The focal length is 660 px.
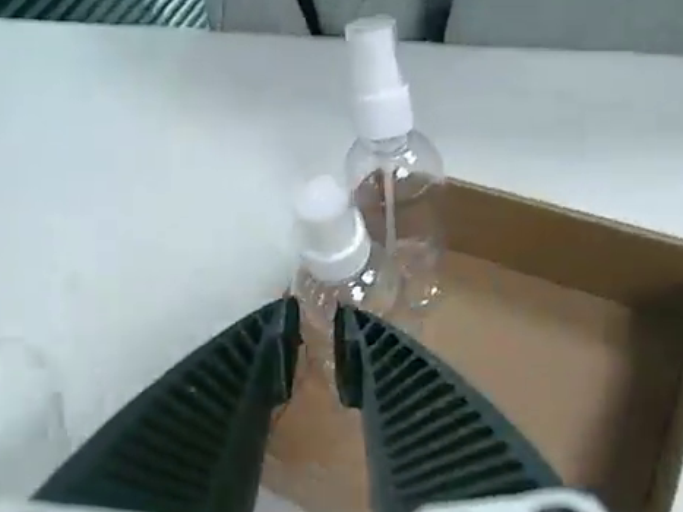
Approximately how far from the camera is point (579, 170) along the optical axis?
0.388 m

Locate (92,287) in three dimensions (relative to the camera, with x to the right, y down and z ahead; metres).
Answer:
(-0.141, 0.018, 0.377)

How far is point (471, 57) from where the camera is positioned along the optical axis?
453 millimetres

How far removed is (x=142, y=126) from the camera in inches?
18.21

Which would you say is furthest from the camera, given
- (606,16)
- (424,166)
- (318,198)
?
(606,16)

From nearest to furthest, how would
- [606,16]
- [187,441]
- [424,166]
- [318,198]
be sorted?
[187,441], [318,198], [424,166], [606,16]

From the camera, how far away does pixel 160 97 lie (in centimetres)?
47.9

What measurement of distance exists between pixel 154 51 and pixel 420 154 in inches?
12.93

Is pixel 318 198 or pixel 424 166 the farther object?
pixel 424 166

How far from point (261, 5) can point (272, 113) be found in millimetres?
107

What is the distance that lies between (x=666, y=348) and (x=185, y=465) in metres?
0.276

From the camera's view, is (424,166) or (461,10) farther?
(461,10)

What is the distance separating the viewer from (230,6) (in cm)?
50.9

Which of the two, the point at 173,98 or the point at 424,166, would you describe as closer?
the point at 424,166

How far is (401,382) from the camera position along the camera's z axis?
0.112 meters

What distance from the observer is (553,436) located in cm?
29.2

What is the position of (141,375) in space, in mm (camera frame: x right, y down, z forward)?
(-102, 60, 338)

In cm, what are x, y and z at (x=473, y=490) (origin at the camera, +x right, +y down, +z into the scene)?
(1.7, 3.0, 8.5)

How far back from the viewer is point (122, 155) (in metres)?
0.446

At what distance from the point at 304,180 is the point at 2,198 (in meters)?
0.206

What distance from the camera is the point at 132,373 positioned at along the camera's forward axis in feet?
1.112

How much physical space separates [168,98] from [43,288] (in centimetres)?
17.0

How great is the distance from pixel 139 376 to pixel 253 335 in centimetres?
23.2
